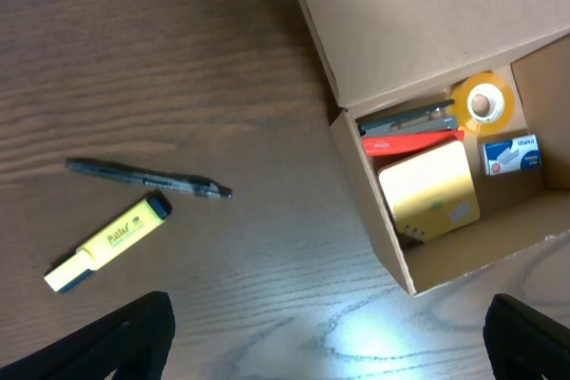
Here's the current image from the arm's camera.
**Question:** Which way must the camera pan, right or left, for the tape roll to arrive at the middle of the frame?
(A) left (B) right
**Answer:** (B)

**Question:** Suppose two copies of the tape roll slid sideways at the same speed in opposite directions. Which way, left or right, is the one that exits the photo first going?
(A) right (B) left
**Answer:** (A)

